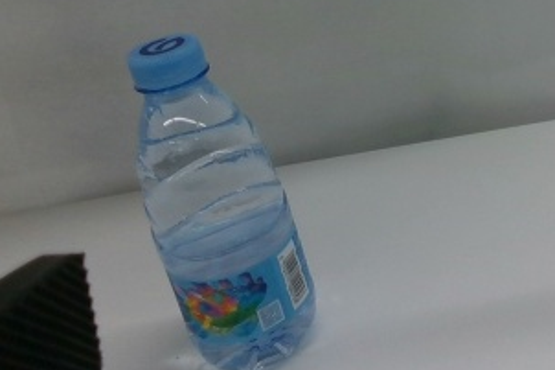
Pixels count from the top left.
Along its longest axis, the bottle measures 6.5 in.
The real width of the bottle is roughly 2.4 in.
